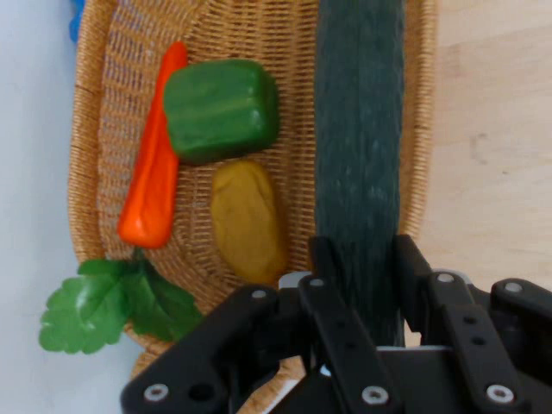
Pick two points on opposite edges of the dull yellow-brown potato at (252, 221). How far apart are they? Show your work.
Real size ≈ 4.9 cm
Edges: (214, 228), (282, 217)
Size in the image = √((282 − 214)² + (228 − 217)²) = 69 px
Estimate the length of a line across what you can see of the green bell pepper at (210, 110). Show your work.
Real size ≈ 8.2 cm
Edges: (168, 119), (277, 98)
Size in the image = √((277 − 168)² + (119 − 98)²) = 111 px
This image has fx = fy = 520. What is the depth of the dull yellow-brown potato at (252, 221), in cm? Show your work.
Distance = focal length × real size ÷ size in the image = 520 × 4.9 ÷ 69 = 36.9 cm
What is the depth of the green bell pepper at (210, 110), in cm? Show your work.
Distance = focal length × real size ÷ size in the image = 520 × 8.2 ÷ 111 = 38.4 cm
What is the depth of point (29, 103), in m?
0.461
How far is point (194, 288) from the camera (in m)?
0.425
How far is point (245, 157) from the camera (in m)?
0.415
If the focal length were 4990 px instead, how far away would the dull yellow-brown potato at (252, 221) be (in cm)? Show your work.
Distance = focal length × real size ÷ size in the image = 4990 × 4.9 ÷ 69 = 354.4 cm
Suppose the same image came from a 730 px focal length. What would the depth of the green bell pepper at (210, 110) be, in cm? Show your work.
Distance = focal length × real size ÷ size in the image = 730 × 8.2 ÷ 111 = 53.9 cm
